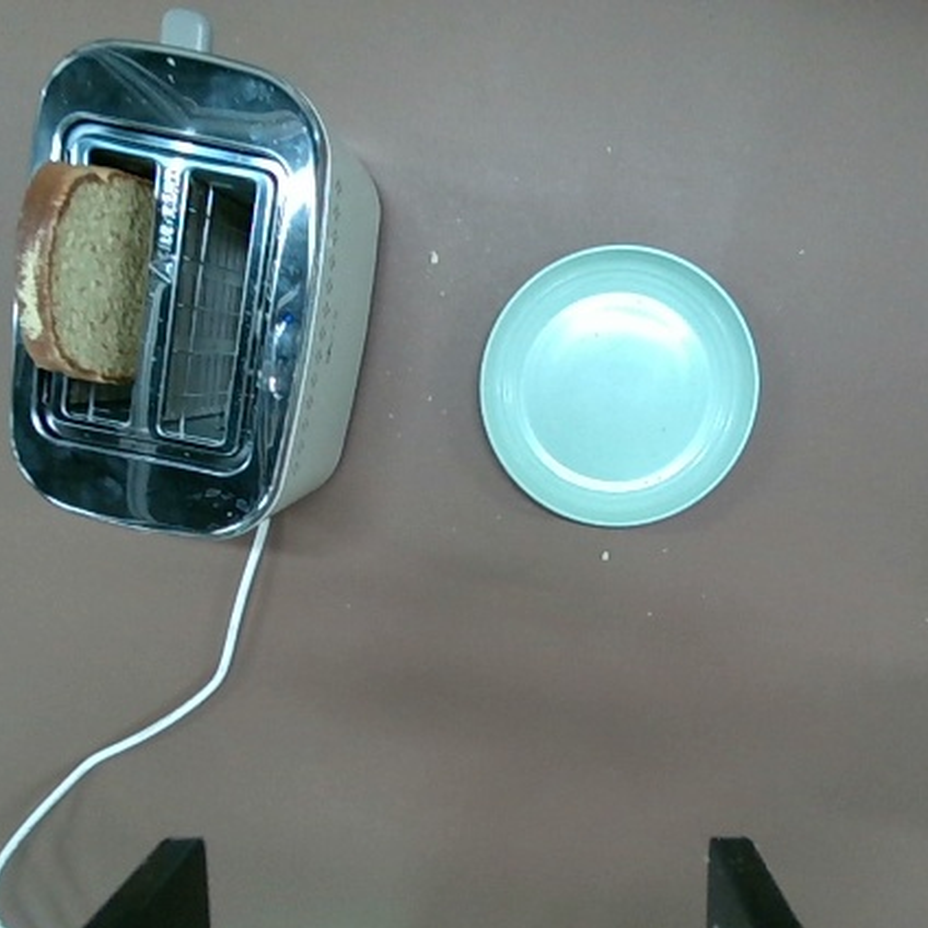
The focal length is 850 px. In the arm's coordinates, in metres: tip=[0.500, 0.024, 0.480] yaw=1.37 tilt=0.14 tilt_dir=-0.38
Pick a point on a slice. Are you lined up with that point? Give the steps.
Slice: pixel (86, 217)
Where the gripper would land: (515, 478)
Offset right in the picture ≈ -0.200 m
Offset up in the picture ≈ 0.160 m
Picture right, in the arm's axes = (cos(yaw), sin(yaw)) = (cos(1.37), sin(1.37)) = (0.199, 0.980)
Picture up, in the arm's axes = (-sin(yaw), cos(yaw)) = (-0.980, 0.199)
Move = offset right × picture right + offset up × picture up = -0.200 × (0.199, 0.980) + 0.160 × (-0.980, 0.199) = (-0.197, -0.164) m
New position = tip + move = (0.500, 0.024) + (-0.197, -0.164) = (0.303, -0.140) m
Distance to move = √((-0.197)² + (-0.164)²) = 0.256 m
Lined up (within 0.02 m)? 0.256 ≥ 0.02, so no
